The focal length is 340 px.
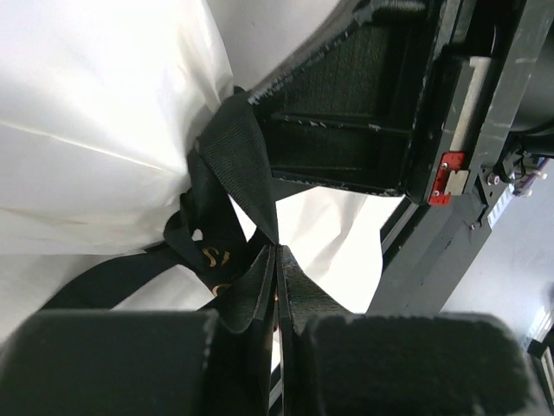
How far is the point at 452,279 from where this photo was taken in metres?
0.389

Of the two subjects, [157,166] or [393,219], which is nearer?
[157,166]

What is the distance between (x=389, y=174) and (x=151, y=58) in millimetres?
92

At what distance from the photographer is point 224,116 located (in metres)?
0.128

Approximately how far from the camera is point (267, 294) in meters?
0.091

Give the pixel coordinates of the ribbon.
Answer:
(233, 152)

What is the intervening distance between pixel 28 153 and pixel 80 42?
1.35 inches

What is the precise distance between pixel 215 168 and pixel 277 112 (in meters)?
0.031

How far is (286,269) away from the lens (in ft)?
0.365

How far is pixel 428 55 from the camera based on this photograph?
4.18 inches

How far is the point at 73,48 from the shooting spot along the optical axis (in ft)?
0.304

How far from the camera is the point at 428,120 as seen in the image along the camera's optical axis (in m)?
0.114

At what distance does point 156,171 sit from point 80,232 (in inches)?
1.50

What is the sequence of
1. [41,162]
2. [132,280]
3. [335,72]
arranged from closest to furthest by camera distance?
[41,162] < [335,72] < [132,280]

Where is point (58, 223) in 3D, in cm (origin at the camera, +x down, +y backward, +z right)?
(0.3, -12.1, -7.9)

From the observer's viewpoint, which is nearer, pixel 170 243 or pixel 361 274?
pixel 170 243

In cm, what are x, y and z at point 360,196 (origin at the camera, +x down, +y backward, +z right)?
(-1.0, -20.6, 4.9)

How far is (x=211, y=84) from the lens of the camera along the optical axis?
0.433 ft
